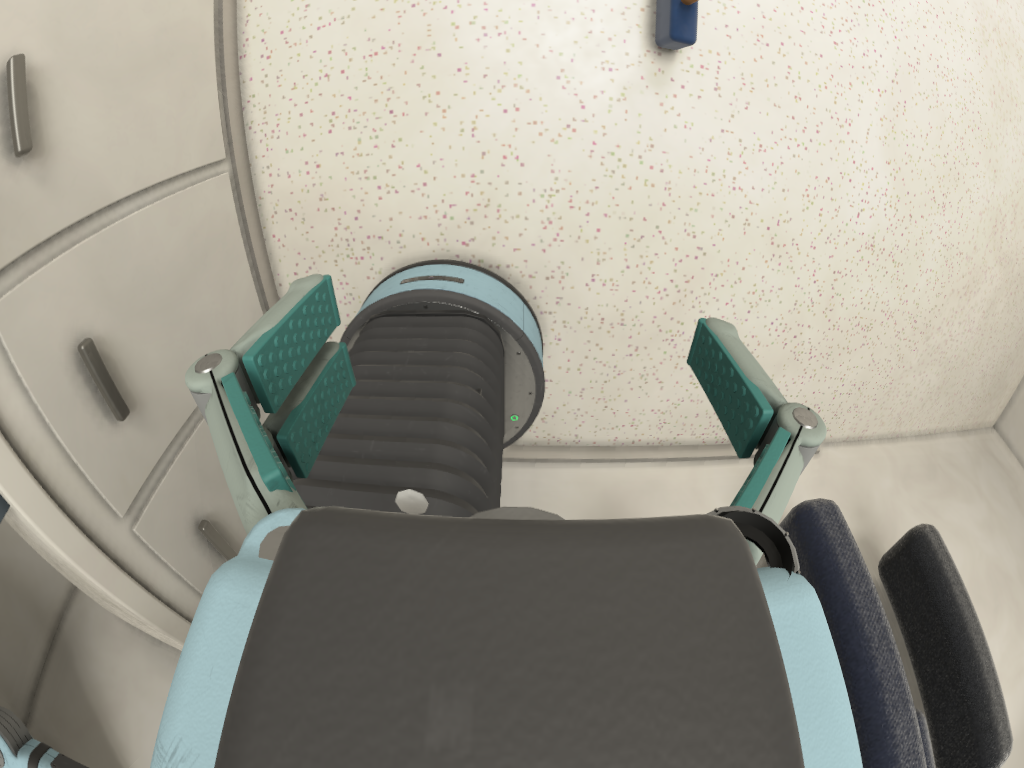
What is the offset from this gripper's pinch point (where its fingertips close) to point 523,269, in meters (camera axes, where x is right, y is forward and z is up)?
(0.027, 0.862, 0.271)

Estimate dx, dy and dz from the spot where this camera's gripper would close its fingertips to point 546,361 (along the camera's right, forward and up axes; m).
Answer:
(0.097, 1.035, 0.048)

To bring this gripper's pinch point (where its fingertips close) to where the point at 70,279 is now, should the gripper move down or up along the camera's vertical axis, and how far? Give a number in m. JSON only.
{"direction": "up", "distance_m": 0.148}

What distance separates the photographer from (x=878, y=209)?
30.74 inches

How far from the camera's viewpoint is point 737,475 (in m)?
1.279

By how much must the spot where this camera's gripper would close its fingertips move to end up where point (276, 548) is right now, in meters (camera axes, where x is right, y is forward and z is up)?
(-0.033, -0.088, -0.038)

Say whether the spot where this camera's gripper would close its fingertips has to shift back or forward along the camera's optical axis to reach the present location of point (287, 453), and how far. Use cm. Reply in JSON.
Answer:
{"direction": "back", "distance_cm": 3.1}

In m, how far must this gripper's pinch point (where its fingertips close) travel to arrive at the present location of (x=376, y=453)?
0.431

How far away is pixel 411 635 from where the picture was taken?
0.057ft

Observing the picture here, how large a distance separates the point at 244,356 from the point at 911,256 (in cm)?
166.1

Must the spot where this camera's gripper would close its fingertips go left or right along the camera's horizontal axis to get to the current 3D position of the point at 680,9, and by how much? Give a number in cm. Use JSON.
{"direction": "right", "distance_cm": 32.2}

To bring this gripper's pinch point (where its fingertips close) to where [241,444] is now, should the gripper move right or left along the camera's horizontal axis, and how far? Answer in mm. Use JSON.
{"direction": "left", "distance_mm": 49}

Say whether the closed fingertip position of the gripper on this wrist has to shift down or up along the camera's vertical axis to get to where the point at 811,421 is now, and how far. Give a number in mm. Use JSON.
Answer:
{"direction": "down", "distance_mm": 26}

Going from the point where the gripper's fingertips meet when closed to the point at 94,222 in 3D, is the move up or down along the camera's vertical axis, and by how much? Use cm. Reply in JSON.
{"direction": "up", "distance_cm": 25.6}

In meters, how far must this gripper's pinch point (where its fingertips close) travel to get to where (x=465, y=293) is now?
0.696

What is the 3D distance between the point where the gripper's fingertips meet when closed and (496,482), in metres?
0.522

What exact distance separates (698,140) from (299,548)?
104.2 centimetres

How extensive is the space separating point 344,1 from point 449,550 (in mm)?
1082

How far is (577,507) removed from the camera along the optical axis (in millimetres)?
1202

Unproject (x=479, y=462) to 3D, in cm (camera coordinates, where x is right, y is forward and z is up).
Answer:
(-4.3, 53.2, -10.4)
